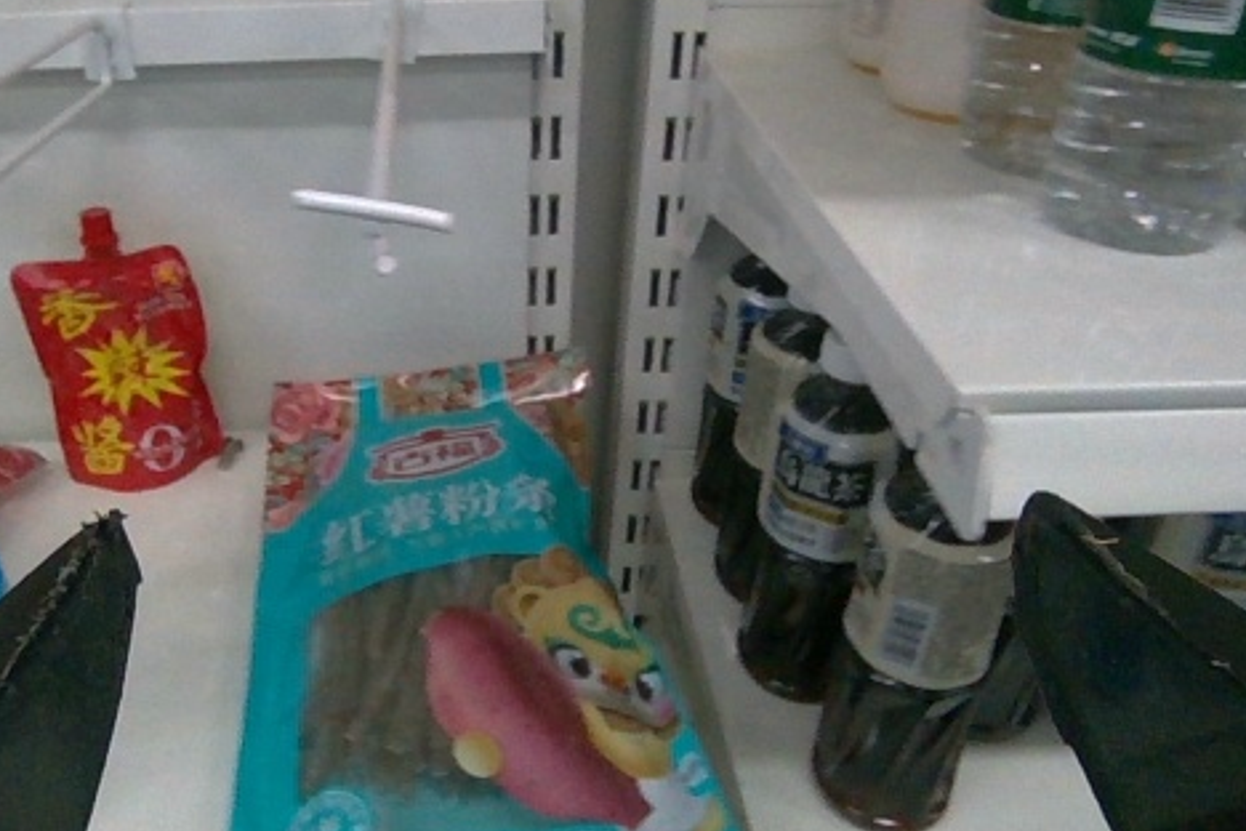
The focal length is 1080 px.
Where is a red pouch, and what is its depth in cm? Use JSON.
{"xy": [113, 318], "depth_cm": 59.5}
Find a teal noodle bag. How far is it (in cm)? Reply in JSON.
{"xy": [475, 757], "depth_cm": 42.0}
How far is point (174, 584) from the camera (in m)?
0.57
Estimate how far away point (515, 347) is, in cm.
68.6
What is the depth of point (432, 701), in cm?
44.4
